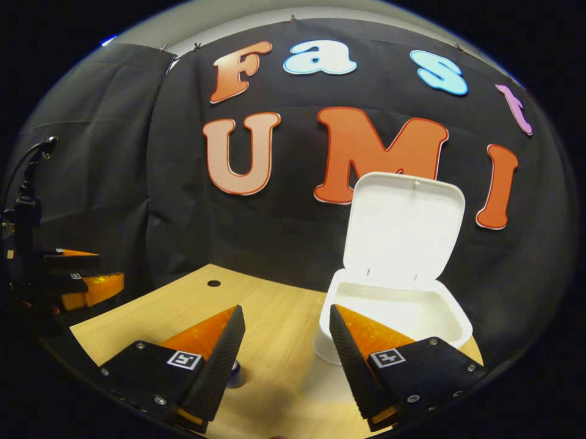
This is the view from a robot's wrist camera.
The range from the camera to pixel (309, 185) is 56.8 cm.
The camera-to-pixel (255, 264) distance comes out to 72.2 cm.
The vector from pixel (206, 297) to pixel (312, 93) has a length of 81.5 cm.
